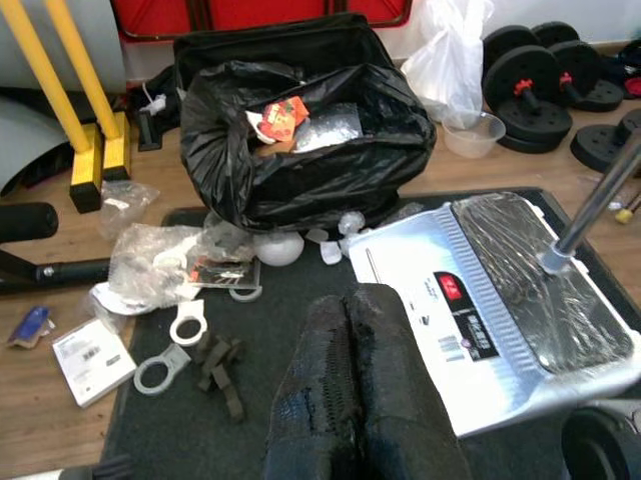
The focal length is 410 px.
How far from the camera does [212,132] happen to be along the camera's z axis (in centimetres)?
74.7

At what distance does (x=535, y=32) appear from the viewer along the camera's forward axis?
123.2 centimetres

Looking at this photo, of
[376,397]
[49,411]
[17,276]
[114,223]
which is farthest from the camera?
[114,223]

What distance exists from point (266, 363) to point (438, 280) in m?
0.32

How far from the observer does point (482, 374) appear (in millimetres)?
447

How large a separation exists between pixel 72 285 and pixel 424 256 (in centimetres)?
67.6

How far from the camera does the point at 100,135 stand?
109.6 centimetres

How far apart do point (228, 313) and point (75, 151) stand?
0.71 m

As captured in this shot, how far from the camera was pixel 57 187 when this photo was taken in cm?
100.4

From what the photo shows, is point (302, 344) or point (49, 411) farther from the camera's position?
point (49, 411)

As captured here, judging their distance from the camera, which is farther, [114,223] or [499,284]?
[114,223]

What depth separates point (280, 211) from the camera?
0.75 metres

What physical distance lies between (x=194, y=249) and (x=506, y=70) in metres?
0.96

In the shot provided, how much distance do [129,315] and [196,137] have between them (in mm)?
346

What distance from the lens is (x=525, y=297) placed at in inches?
17.01

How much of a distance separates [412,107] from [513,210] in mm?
405

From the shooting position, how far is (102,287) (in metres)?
0.72

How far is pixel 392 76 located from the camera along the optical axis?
2.800 ft

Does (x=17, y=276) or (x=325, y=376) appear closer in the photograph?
(x=325, y=376)

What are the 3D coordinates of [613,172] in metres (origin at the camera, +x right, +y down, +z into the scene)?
(0.258, -0.062, 0.364)

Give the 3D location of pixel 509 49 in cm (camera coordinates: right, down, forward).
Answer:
(55.7, -58.4, 123.1)

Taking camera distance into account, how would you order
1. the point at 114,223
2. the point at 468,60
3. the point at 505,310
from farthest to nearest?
the point at 468,60
the point at 114,223
the point at 505,310

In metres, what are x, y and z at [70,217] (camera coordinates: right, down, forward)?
(-0.591, -0.054, 0.930)
